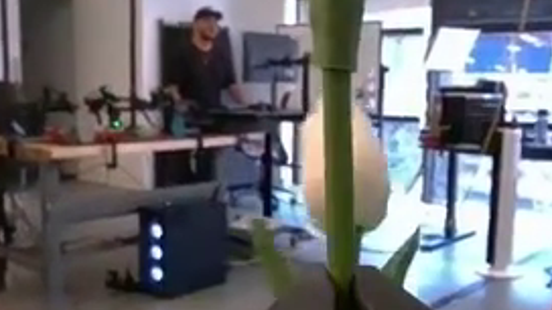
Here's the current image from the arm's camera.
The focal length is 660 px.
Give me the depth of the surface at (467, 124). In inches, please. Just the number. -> 159
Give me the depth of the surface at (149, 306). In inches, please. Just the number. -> 133
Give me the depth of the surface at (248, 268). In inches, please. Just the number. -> 158
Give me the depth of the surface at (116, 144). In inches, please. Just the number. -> 133
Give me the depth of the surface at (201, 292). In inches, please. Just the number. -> 142
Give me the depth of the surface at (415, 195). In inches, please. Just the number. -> 190
